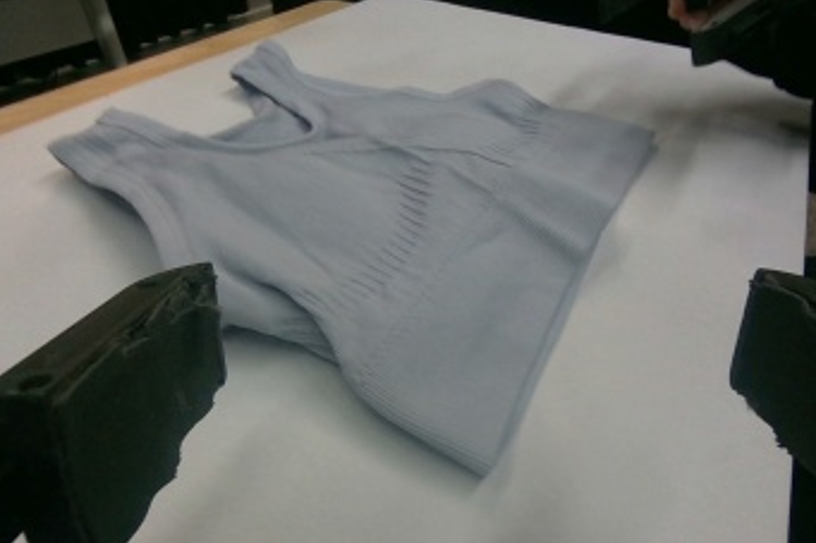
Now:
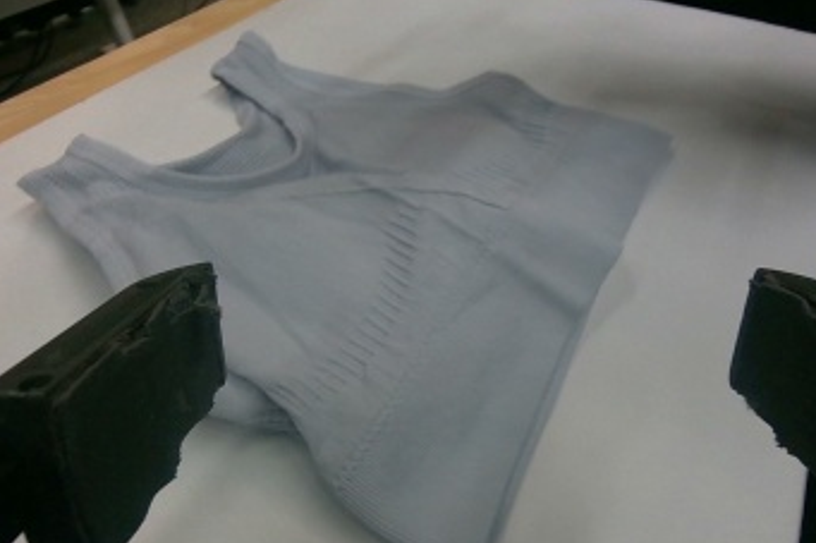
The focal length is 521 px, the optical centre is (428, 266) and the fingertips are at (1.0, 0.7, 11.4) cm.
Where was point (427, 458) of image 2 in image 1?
[443, 364]
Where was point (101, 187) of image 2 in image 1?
[130, 148]
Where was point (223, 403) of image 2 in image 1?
[251, 309]
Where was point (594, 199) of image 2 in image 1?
[588, 177]
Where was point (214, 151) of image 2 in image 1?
[234, 130]
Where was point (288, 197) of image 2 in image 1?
[310, 153]
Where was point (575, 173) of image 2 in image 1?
[570, 156]
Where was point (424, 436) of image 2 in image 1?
[441, 345]
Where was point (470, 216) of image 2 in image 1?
[478, 170]
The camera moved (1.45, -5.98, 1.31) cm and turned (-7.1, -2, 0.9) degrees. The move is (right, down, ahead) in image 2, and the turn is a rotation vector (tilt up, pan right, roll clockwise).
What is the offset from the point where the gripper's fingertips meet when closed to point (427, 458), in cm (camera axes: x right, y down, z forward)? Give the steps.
Same point in image 1: (443, 364)
Lens distortion: small
Corrected for the turn = (443, 364) rotated by (7.1, 2, -0.9) degrees = (462, 298)
Disparity in y = 298 - 458 = -160 px
Pixels from centre = 298 - 266 = 32 px
Depth = (focal length × move down - pixels from centre × move ahead) / disparity = (521 × (-5.98) - 32 × 1.31) / (-160) = (-3115.58 - 41.92) / (-160) = -3157.5 / (-160) = 19.7 cm
Right of the camera = (x - centre x) × depth / focal length = (427 - 428) × 19.7 / 521 = 0.0 cm
Down from the camera = (y - centre y) × depth / focal length = (458 - 266) × 19.7 / 521 = 7.3 cm
From the fingertips = (right, down, depth) - fingertips = (0.0, 7.3, 19.7) - (1.0, 0.7, 11.4) = (-1.0, 6.6, 8.3) cm
Would closing now pinch that exact spot? no
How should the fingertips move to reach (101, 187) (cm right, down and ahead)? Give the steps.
Same point in image 1: (130, 148)
Lens distortion: small
Corrected for the turn = (130, 148) rotated by (7.1, 2, -0.9) degrees = (141, 86)
Disparity in y = 86 - 187 = -101 px
Pixels from centre = 86 - 266 = -180 px
Depth = (focal length × move down - pixels from centre × move ahead) / disparity = (521 × (-5.98) - (-180) × 1.31) / (-101) = (-3115.58 - (-235.8)) / (-101) = -2879.78 / (-101) = 28.5 cm
Right of the camera ≈ -18.1 cm
Down from the camera ≈ -4.3 cm
From the fingertips = (right, down, depth) - fingertips = (-18.1, -4.3, 28.5) - (1.0, 0.7, 11.4) = (-19.1, -5.0, 17.1) cm
Would closing now pinch that exact spot? no
